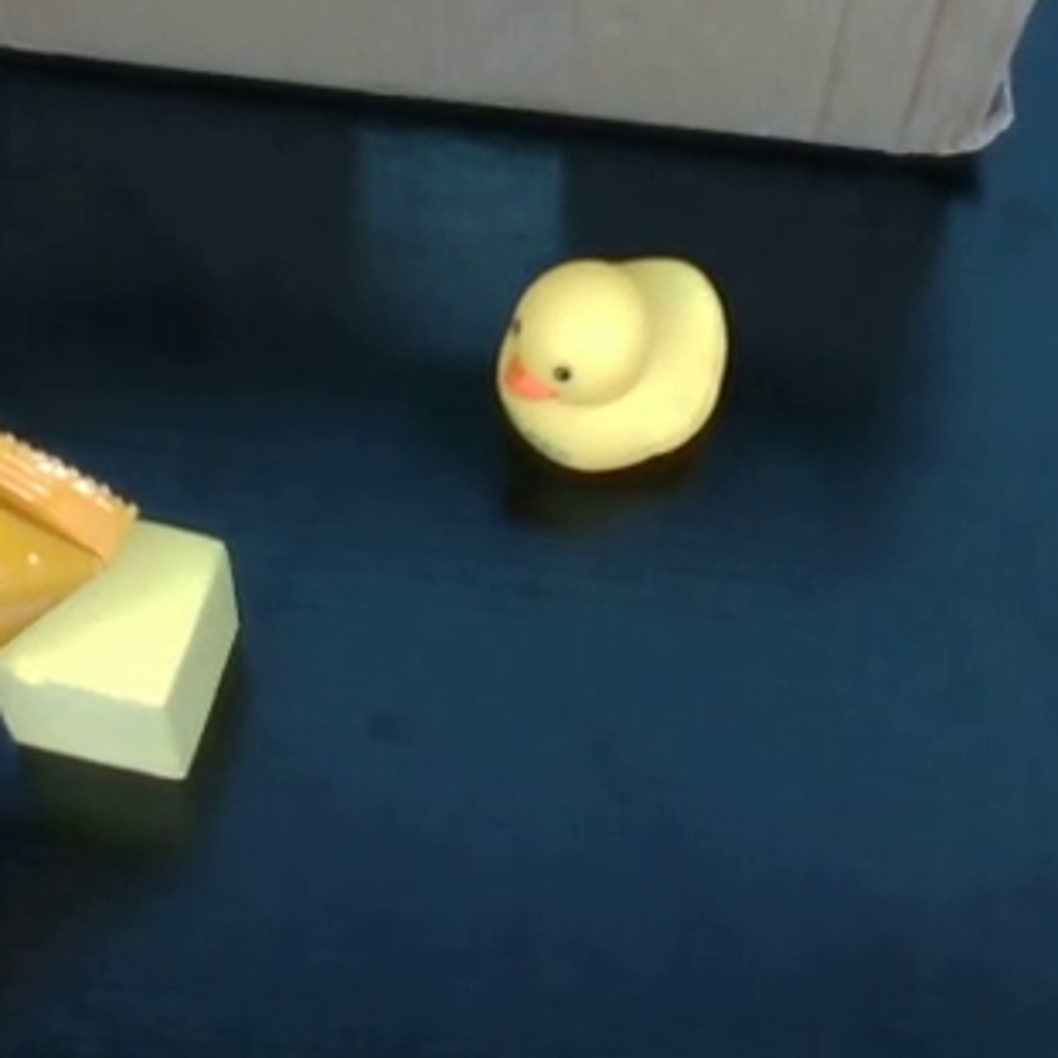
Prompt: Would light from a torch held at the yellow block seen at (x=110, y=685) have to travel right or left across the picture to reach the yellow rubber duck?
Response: right

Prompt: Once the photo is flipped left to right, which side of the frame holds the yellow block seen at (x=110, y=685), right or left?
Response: right

